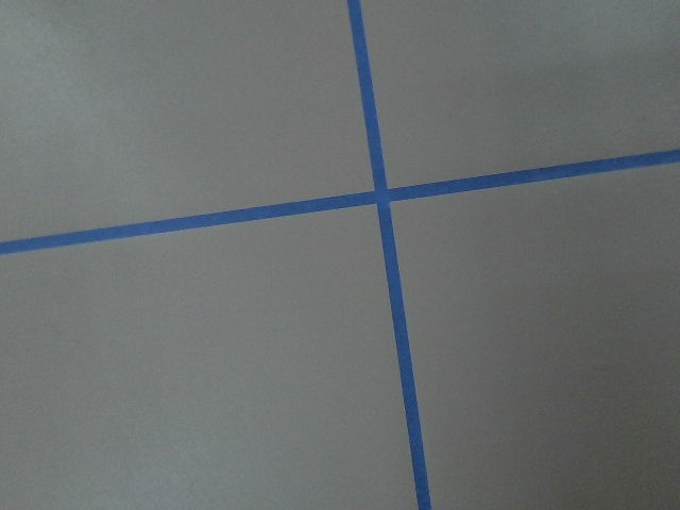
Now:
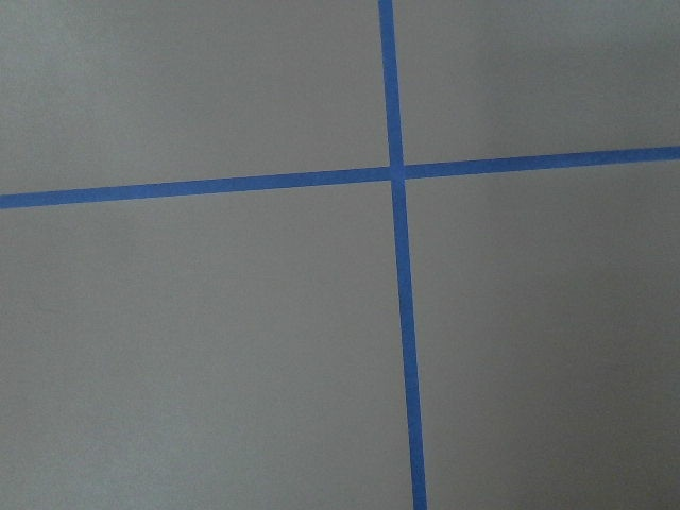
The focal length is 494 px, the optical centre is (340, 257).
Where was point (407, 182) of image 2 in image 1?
[391, 204]
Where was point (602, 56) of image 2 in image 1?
[568, 75]
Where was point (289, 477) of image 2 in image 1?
[298, 487]
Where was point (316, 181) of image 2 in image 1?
[307, 208]
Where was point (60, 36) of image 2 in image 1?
[70, 93]
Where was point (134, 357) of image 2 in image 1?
[150, 380]
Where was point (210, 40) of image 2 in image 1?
[204, 87]
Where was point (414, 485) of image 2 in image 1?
[417, 489]
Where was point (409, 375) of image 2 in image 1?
[405, 385]
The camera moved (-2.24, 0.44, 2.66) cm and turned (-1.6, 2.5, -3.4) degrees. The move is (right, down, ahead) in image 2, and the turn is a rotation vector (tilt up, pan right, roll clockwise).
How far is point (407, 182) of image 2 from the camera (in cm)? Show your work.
Same point in image 1: (391, 204)
Lens distortion: small
With the camera's turn undone = (391, 204) rotated by (1.6, -2.5, 3.4) degrees = (373, 193)
Parallax in x = 373 − 407 = -34 px
Pixels from centre = 373 − 340 = 33 px
Depth = (focal length × move right − pixels from centre × move ahead) ÷ parallax = (494 × (-2.24) − 33 × 2.66) ÷ (-34) = (-1106.56 − 87.78) ÷ (-34) = -1194.34 ÷ (-34) = 35.1 cm
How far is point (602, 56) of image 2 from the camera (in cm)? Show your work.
Same point in image 1: (568, 75)
Lens distortion: small
With the camera's turn undone = (568, 75) rotated by (1.6, -2.5, 3.4) degrees = (555, 76)
Parallax in x = 555 − 602 = -47 px
Pixels from centre = 555 − 340 = 215 px
Depth = (focal length × move right − pixels from centre × move ahead) ÷ parallax = (494 × (-2.24) − 215 × 2.66) ÷ (-47) = (-1106.56 − 571.9) ÷ (-47) = -1678.46 ÷ (-47) = 35.7 cm
